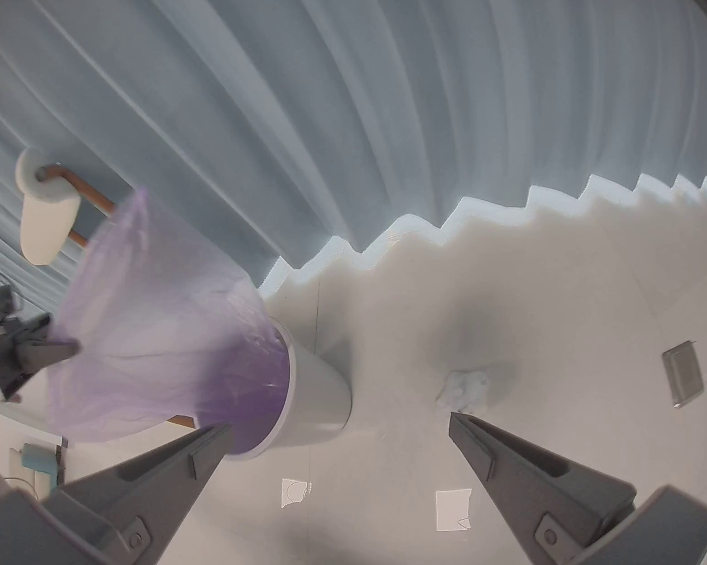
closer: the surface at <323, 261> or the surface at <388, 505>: The surface at <388, 505>.
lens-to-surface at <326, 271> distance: 73.0 cm.
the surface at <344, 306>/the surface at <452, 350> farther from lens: The surface at <344, 306>.
